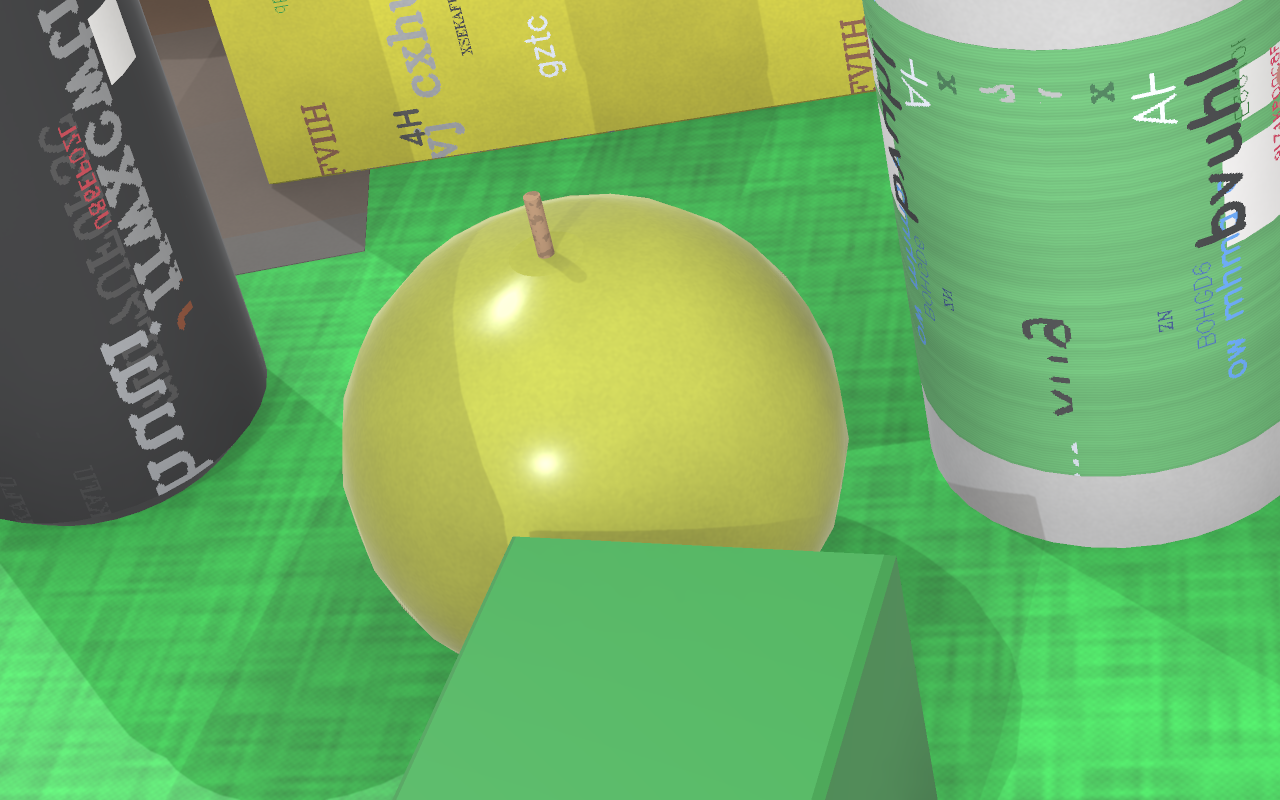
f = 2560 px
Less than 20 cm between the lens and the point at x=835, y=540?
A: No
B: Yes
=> A: No
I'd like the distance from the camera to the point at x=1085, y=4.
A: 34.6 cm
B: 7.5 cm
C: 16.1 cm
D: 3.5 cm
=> A: 34.6 cm
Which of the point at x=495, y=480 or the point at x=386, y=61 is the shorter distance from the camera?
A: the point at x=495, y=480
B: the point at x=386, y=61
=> A: the point at x=495, y=480
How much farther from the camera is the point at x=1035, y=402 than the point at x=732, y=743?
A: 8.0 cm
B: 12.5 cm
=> A: 8.0 cm
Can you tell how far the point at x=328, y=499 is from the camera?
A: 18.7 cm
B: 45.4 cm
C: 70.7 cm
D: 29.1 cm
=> B: 45.4 cm
